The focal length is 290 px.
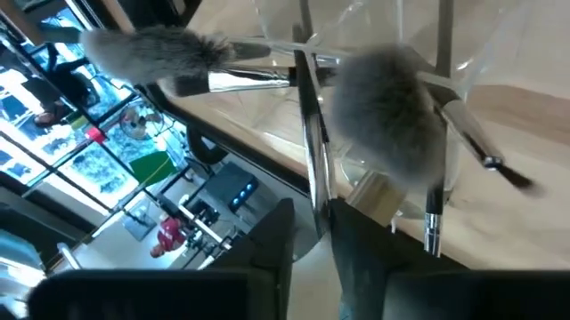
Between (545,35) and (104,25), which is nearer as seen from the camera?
(545,35)

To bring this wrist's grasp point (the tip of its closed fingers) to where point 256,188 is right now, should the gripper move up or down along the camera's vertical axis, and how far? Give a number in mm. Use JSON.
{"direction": "down", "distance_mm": 313}

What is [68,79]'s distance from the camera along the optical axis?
322.3 centimetres

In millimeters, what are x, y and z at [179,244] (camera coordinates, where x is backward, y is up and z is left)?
(-3857, -1092, 1441)

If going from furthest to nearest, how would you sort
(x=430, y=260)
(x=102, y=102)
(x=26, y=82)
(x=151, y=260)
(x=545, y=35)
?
(x=151, y=260) → (x=102, y=102) → (x=26, y=82) → (x=545, y=35) → (x=430, y=260)

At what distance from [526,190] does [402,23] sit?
136mm

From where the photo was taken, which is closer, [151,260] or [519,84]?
[519,84]

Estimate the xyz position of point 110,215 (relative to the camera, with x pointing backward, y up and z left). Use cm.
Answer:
(-415.1, -76.7, 255.3)

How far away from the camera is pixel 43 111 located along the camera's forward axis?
322.3 centimetres

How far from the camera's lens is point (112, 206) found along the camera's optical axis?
4143 millimetres

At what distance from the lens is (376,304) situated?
6.5cm

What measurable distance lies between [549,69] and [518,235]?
14.5cm

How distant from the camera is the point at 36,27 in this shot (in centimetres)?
137.6

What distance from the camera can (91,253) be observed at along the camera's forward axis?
13.136 feet

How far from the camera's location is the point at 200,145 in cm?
54.1

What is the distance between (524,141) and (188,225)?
404.0 cm

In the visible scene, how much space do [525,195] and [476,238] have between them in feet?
0.271

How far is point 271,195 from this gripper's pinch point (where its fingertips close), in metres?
3.473

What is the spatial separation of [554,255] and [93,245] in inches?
195.15

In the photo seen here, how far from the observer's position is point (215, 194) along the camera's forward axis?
3.470 meters

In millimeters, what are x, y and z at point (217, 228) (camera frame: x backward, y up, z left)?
(-3699, -850, 887)

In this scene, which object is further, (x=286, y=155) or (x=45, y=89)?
(x=45, y=89)

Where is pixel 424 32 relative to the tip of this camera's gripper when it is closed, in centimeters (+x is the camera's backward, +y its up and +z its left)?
(-4.6, 9.0, -6.5)

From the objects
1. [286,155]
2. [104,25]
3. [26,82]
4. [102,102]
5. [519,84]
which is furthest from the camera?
[102,102]

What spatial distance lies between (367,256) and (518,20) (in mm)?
132

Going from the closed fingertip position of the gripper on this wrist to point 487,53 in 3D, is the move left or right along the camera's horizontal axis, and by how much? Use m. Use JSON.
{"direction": "right", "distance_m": 0.090}

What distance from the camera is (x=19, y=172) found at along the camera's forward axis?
3414 mm
